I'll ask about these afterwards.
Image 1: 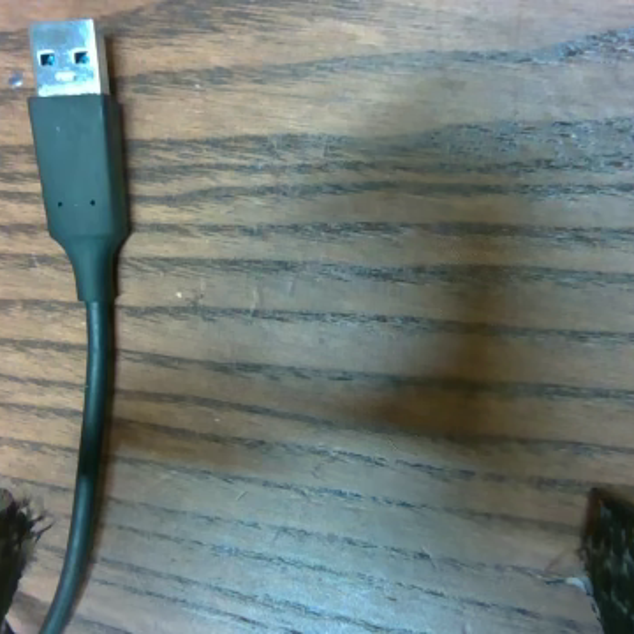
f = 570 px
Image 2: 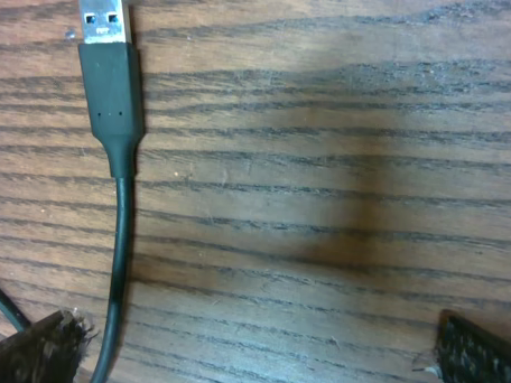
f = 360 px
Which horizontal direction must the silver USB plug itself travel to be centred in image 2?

right

